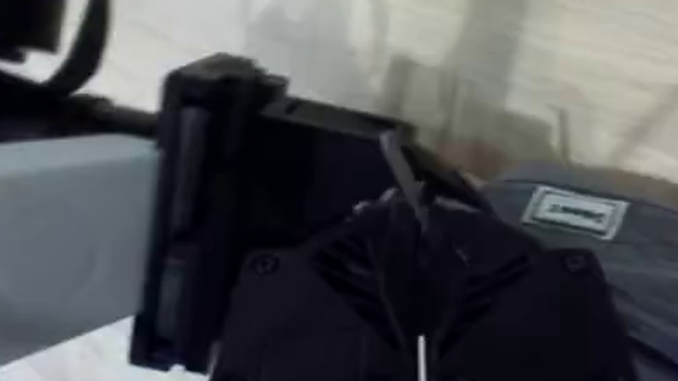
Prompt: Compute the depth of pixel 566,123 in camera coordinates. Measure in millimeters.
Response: approx. 283 mm

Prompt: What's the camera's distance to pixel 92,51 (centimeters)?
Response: approx. 22.2 cm

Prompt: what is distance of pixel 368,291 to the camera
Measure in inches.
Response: approx. 5.4 in

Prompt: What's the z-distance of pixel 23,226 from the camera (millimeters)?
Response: approx. 181 mm

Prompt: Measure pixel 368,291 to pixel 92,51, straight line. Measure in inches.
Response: approx. 5.5 in

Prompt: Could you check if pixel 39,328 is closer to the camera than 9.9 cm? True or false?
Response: false

